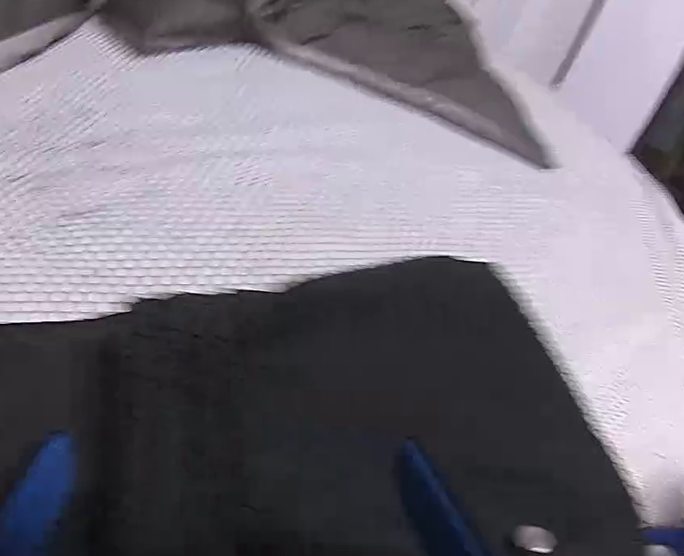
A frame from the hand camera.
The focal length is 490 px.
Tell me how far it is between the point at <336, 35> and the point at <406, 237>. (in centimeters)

38 centimeters

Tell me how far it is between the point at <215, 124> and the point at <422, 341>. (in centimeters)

27 centimeters

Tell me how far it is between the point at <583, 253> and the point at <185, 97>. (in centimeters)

46 centimeters

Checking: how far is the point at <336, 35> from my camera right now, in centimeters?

61 centimeters

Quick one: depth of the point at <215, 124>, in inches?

16 inches

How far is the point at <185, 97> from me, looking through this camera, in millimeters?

430 millimeters

